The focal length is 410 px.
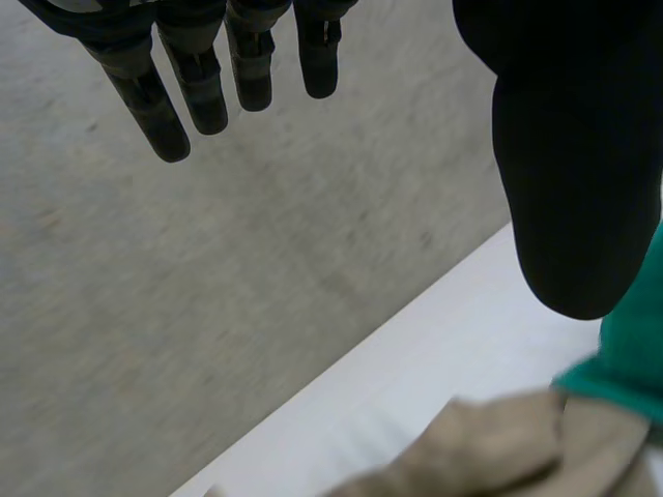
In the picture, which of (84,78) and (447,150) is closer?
(84,78)

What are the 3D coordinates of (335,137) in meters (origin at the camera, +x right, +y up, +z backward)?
(0.004, 0.189, -0.670)

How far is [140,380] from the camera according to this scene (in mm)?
572

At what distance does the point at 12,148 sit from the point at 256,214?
0.329 meters

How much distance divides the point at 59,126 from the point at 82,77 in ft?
0.251

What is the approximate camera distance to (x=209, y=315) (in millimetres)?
603

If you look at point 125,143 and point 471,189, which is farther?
point 471,189

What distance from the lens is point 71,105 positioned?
1.814 ft

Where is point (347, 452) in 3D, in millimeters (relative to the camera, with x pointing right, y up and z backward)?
(18, -238, -478)

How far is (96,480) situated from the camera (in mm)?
553

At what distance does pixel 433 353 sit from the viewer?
54.6 centimetres

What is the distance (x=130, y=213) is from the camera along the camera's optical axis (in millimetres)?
573

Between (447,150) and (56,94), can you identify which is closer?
(56,94)

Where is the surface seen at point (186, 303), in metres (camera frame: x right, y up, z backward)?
(-0.213, -0.076, -0.594)

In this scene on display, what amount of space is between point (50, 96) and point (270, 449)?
566 millimetres

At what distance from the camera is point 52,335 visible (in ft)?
1.777

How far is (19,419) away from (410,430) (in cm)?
50.4

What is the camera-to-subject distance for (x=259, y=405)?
0.619 metres

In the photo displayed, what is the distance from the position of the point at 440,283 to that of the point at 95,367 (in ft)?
1.766

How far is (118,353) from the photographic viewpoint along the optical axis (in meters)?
0.565

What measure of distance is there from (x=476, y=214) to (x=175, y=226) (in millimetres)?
517
